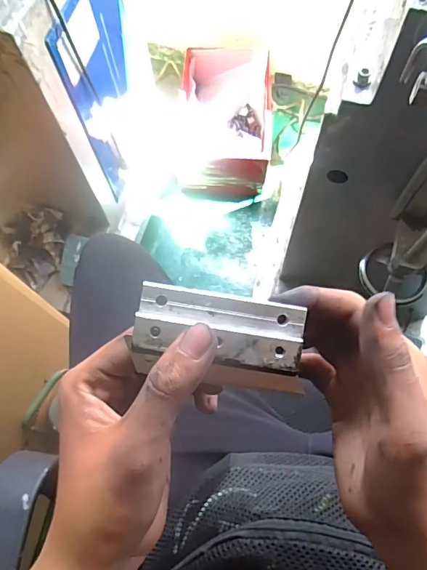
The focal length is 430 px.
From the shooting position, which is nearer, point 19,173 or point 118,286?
point 118,286

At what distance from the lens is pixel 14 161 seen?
3.228 ft

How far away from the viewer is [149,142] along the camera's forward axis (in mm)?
1184

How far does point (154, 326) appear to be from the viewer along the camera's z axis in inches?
8.01

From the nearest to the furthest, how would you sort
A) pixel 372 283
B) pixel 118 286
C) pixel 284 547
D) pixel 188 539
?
pixel 284 547 < pixel 188 539 < pixel 118 286 < pixel 372 283

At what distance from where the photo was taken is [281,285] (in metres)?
0.99

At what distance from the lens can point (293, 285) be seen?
0.96 meters

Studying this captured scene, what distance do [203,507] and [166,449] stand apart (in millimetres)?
189

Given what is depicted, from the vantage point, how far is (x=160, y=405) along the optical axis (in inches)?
7.39

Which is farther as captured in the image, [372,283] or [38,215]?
[38,215]

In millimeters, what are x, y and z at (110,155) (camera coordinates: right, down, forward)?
(-221, -278, 933)

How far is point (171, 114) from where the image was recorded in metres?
1.19

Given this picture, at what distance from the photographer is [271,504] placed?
0.33 m

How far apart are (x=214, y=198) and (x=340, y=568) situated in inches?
39.68

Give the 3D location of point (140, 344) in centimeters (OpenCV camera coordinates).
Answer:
(-3.4, 2.8, 20.3)

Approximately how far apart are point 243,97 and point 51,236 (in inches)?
26.01

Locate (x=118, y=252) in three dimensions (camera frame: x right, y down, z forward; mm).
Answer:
(-123, -42, 562)

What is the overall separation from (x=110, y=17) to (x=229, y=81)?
0.52 metres

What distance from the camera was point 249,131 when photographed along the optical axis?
120.3 cm

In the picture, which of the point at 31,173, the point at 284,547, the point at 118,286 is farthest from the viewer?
the point at 31,173

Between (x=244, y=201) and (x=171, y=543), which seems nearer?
(x=171, y=543)

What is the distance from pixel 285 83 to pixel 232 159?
1.063 feet

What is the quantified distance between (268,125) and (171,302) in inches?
40.27
